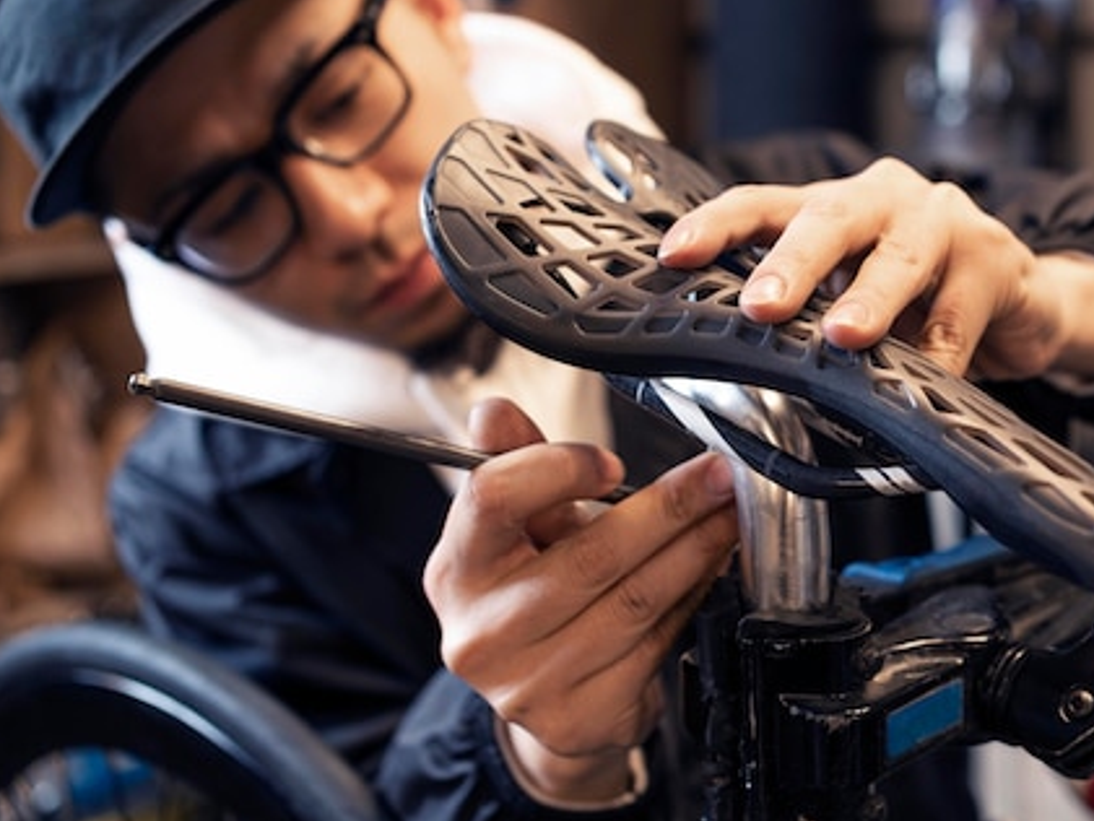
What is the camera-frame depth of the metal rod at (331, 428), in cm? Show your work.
Edges: (126, 384), (484, 464)
Actual span parallel to the image plane ≈ 11.2 cm
Span in pixels = √((484 − 126)² + (464 − 384)²) = 367 px
Focal length ≈ 1520 px
Depth = focal length × actual span ÷ span in pixels = 1520 × 11.2 ÷ 367 = 46.4 cm
